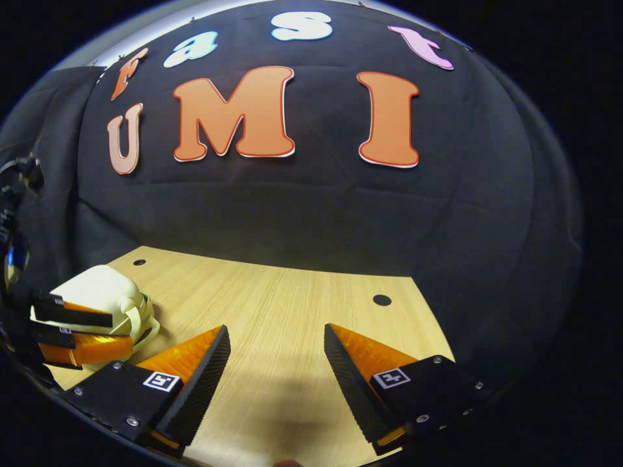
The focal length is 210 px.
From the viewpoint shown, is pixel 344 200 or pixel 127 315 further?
pixel 344 200

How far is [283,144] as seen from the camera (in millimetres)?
462

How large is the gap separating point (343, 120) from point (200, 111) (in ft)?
1.26

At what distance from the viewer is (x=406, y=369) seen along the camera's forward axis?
7.1cm

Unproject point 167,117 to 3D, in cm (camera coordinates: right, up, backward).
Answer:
(-41.2, 41.5, -42.6)

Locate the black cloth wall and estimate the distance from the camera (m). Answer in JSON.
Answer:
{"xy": [270, 207], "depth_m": 0.554}

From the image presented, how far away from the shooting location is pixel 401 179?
0.48 metres

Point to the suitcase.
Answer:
[98,298]

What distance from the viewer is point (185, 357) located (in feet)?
0.27

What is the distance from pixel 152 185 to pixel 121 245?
444mm

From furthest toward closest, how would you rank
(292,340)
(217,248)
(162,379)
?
(217,248), (292,340), (162,379)

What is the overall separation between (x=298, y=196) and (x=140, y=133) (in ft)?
1.97

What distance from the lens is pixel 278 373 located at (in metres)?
0.30

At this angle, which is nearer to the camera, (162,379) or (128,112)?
(162,379)

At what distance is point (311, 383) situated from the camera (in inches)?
11.01

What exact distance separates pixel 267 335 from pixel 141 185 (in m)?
0.68

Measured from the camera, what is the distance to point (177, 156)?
1.587 feet

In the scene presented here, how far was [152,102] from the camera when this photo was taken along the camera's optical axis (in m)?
0.40

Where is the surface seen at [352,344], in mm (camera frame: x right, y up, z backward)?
(29, -78, -113)
